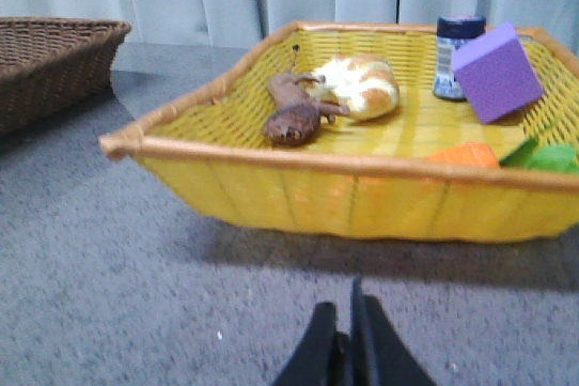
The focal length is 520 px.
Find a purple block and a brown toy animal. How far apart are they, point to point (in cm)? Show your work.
Purple block: at (495, 74), depth ≈ 45.5 cm
Brown toy animal: at (293, 123), depth ≈ 43.0 cm
Offset in the image plane ≈ 17.8 cm
Depth offset = 45.5 - 43.0 = 2.5 cm
Distance = √(offset in the image plane² + depth offset²) = √(17.8² + 2.5²) = 18.0 cm
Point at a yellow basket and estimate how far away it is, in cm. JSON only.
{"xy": [364, 182], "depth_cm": 26.4}
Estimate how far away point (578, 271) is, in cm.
30.9
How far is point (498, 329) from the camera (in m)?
0.27
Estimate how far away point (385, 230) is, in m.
0.30
